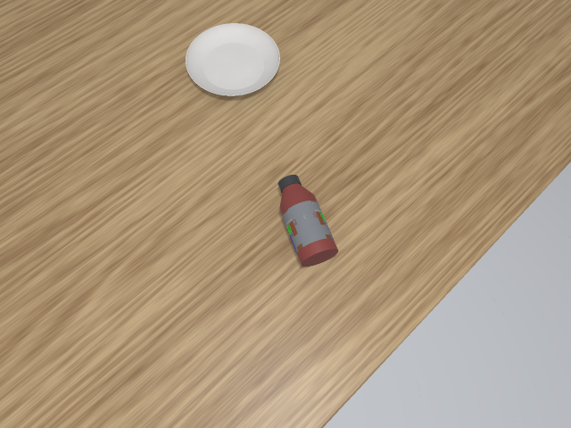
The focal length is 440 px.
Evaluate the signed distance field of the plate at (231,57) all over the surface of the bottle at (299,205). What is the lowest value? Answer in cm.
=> 16.6 cm.
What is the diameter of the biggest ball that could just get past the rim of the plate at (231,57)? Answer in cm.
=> 14.8 cm.
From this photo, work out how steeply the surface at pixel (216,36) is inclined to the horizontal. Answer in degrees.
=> 32°.
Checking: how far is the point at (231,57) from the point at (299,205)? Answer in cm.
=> 31.4 cm.
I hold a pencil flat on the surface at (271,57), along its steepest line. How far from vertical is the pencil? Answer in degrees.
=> 59°.
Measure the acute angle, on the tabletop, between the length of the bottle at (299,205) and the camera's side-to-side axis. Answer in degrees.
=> 70°.
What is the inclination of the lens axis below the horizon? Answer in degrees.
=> 66°.
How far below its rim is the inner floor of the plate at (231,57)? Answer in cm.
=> 1.7 cm.
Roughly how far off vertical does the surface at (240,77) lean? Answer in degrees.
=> 90°.
